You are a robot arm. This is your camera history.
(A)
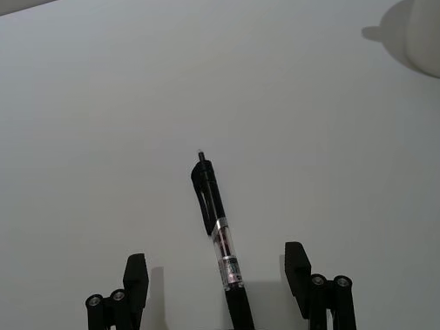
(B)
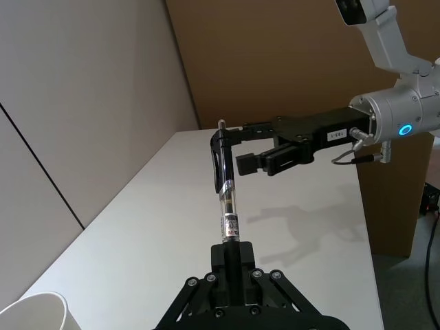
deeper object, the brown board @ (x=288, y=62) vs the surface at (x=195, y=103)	surface at (x=195, y=103)
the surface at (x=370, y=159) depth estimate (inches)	13
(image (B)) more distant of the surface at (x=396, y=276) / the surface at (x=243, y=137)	surface at (x=396, y=276)
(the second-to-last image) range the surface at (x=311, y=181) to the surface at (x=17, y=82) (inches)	10
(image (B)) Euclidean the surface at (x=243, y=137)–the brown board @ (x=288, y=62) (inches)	22
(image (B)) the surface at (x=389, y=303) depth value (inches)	36
